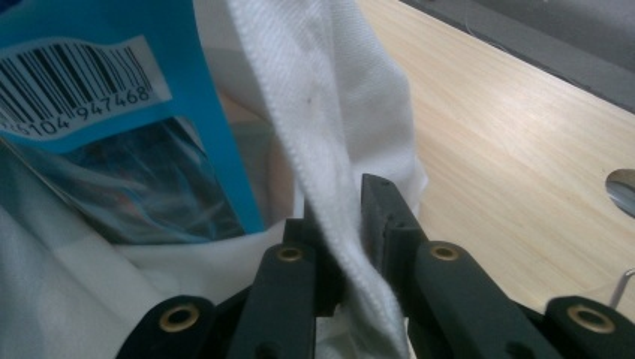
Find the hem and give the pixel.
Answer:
[322, 127]

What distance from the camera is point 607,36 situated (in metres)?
1.325

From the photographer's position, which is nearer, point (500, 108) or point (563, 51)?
point (500, 108)

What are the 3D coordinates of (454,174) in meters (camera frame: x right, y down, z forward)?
(0.108, -0.004, 0.256)

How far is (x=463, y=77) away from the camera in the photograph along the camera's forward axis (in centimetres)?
31.5

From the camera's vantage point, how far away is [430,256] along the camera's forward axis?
0.227 feet

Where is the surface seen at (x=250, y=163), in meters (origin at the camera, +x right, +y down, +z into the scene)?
(-0.052, -0.012, 0.257)

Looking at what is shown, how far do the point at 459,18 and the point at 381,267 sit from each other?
5.357 ft

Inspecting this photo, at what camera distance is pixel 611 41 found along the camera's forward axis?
1311mm

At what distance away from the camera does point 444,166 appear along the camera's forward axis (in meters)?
0.260

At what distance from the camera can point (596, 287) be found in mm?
209

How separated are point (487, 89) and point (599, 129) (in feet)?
0.317

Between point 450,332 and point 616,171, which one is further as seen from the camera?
point 616,171

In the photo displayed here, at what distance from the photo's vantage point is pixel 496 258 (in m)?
0.220

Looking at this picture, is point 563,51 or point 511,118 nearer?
point 511,118

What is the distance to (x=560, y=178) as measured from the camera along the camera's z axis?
252 millimetres

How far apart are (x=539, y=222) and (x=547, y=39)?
1478mm

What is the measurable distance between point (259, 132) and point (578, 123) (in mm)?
277
